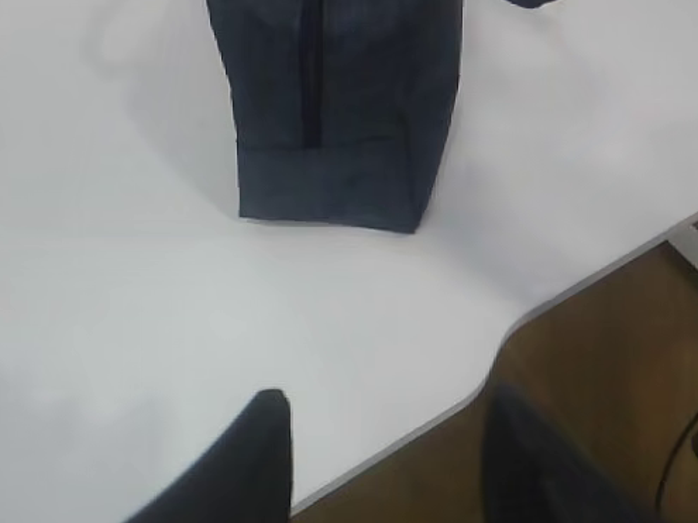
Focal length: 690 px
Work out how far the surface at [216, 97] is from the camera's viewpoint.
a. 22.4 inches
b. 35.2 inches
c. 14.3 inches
a
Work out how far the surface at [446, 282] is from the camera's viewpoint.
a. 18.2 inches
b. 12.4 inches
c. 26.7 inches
a
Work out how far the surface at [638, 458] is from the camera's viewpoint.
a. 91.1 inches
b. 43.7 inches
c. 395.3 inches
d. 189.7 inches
b
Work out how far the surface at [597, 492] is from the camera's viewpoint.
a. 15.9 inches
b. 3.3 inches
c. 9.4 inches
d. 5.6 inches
b
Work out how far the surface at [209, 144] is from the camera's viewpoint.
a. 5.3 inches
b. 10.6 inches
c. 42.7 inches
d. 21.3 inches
d
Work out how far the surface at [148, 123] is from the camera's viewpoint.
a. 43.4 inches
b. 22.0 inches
b
